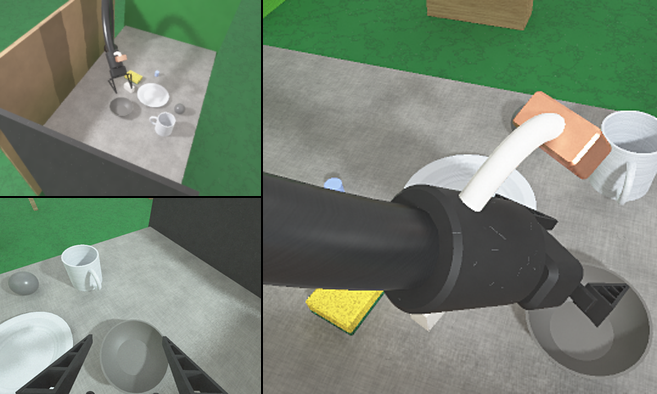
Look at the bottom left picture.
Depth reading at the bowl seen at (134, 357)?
0.249 m
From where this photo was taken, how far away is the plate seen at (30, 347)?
0.247 m
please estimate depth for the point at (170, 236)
0.512 m
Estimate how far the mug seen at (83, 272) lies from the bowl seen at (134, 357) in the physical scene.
0.208 m
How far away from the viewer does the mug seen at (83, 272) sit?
0.289 m
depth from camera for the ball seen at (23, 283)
0.283 m
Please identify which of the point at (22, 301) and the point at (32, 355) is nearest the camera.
the point at (32, 355)
